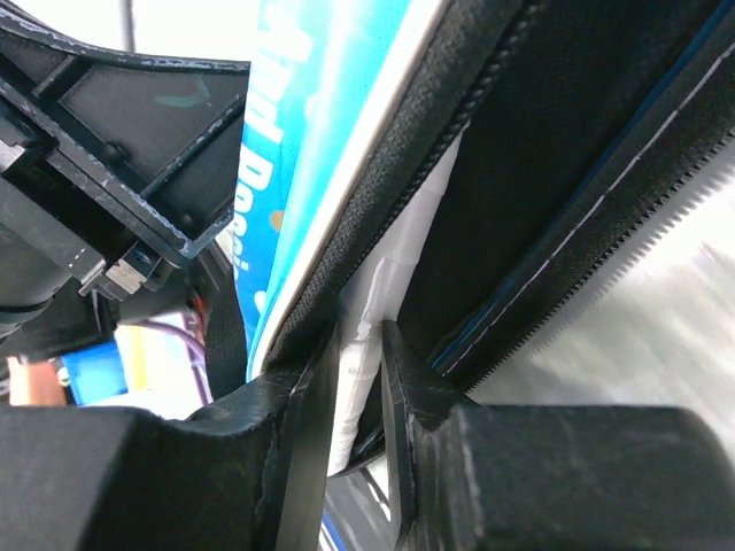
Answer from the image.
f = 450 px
The distance between the lens and the handle @ (365, 334) is 13.6 cm.
In this image, the depth of the point at (408, 141) is roughly 7.9 cm.
From where the picture was taken, the point at (539, 419) is about 3.3 cm away.
As far as I can tell, the point at (377, 423) is 17.9 cm from the camera.
